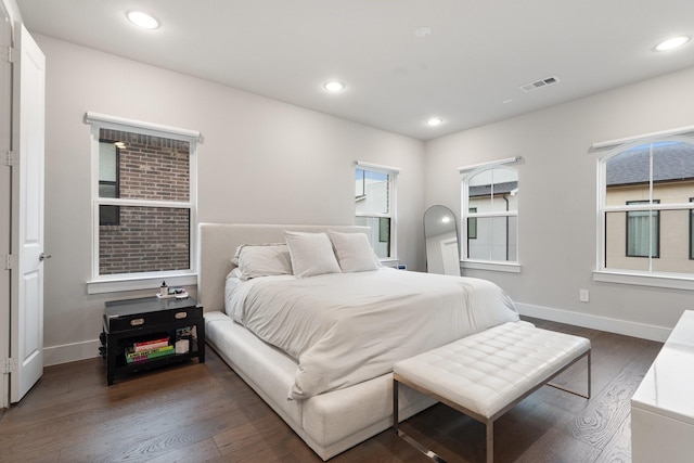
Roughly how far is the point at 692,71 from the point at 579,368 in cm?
309

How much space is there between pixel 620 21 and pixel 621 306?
2848 mm

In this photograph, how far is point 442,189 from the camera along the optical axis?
17.6 ft

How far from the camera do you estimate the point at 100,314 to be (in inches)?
113

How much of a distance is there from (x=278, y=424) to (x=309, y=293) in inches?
31.7

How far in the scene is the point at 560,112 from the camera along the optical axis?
157 inches

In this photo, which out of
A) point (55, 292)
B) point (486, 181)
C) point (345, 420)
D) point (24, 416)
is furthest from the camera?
point (486, 181)

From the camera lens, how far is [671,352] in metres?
1.51

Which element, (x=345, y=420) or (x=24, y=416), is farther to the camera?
(x=24, y=416)

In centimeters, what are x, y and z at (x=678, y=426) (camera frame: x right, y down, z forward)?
(100, 59, 97)

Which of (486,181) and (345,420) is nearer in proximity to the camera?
(345,420)

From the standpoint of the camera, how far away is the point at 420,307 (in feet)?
6.95

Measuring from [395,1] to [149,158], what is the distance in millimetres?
2692

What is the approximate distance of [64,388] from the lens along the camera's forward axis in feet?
7.45

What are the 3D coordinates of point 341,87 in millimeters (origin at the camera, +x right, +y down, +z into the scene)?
(-67, -1612, 3582)

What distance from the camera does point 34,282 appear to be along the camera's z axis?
227 centimetres

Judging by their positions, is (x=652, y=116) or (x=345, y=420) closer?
(x=345, y=420)

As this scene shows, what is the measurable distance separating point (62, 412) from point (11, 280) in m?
0.89

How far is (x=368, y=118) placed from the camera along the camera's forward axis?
4.56 m

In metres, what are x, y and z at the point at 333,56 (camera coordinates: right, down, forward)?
(-0.13, -1.61, 2.96)

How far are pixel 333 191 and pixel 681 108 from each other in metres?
3.80

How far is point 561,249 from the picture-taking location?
4.01 meters

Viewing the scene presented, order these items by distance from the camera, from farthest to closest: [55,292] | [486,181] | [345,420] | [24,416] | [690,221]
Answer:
[486,181], [690,221], [55,292], [24,416], [345,420]
